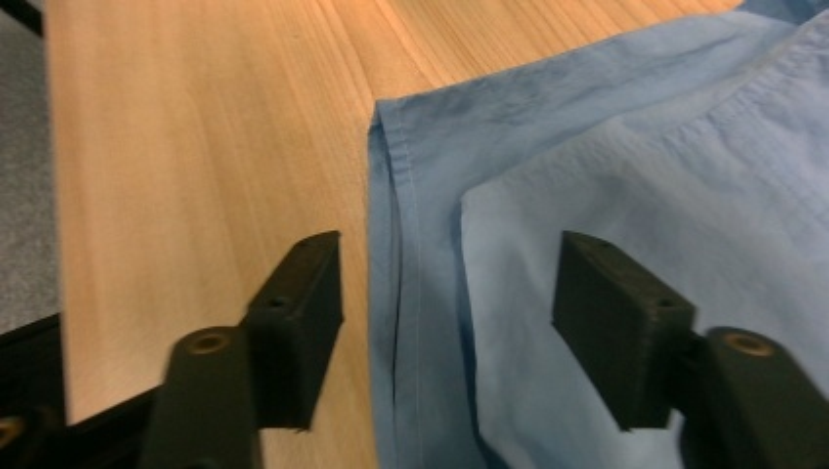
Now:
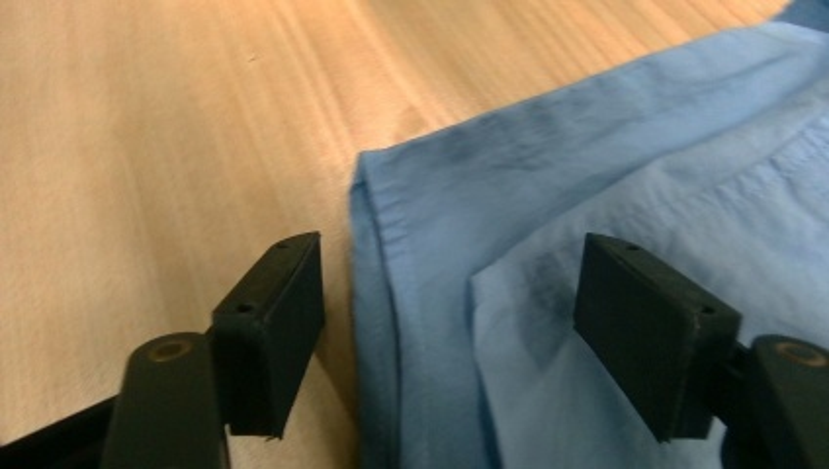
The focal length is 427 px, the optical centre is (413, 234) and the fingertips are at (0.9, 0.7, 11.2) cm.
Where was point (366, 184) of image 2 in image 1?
[381, 126]
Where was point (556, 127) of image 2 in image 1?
[537, 91]
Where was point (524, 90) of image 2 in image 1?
[516, 63]
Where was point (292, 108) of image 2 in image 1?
[326, 74]
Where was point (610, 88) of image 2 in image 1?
[584, 61]
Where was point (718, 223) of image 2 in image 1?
[663, 162]
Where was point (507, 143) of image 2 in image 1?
[496, 102]
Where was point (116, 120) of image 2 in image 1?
[189, 80]
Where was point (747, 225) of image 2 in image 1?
[687, 165]
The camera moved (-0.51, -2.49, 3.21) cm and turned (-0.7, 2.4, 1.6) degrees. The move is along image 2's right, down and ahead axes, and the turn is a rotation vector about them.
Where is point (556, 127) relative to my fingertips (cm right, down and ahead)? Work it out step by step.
Match in image 1: (537, 91)
Lens distortion: small
Corrected for the turn = (537, 91) rotated by (0.7, -2.4, -1.6) degrees = (514, 84)
Parallax in y = 84 - 127 = -43 px
Pixels from centre = 84 - 234 = -150 px
Depth = (focal length × move down - pixels from centre × move ahead) / parallax = (427 × (-2.49) - (-150) × 3.21) / (-43) = (-1063.23 - (-481.5)) / (-43) = -581.73 / (-43) = 13.5 cm
Right of the camera = (x - centre x) × depth / focal length = (556 - 413) × 13.5 / 427 = 4.5 cm
Down from the camera = (y - centre y) × depth / focal length = (127 - 234) × 13.5 / 427 = -3.4 cm
From the fingertips = (right, down, depth) - fingertips = (4.5, -3.4, 13.5) - (0.9, 0.7, 11.2) = (3.6, -4.1, 2.3) cm
Would closing now pinch that exact spot? no
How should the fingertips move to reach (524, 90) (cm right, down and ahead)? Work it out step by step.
Match in image 1: (516, 63)
Lens distortion: small
Corrected for the turn = (516, 63) rotated by (0.7, -2.4, -1.6) degrees = (493, 56)
Parallax in y = 56 - 90 = -34 px
Pixels from centre = 56 - 234 = -178 px
Depth = (focal length × move down - pixels from centre × move ahead) / parallax = (427 × (-2.49) - (-178) × 3.21) / (-34) = (-1063.23 - (-571.38)) / (-34) = -491.85 / (-34) = 14.5 cm
Right of the camera = (x - centre x) × depth / focal length = (524 - 413) × 14.5 / 427 = 3.8 cm
Down from the camera = (y - centre y) × depth / focal length = (90 - 234) × 14.5 / 427 = -4.9 cm
From the fingertips = (right, down, depth) - fingertips = (3.8, -4.9, 14.5) - (0.9, 0.7, 11.2) = (2.9, -5.6, 3.3) cm
Would closing now pinch that exact spot? no
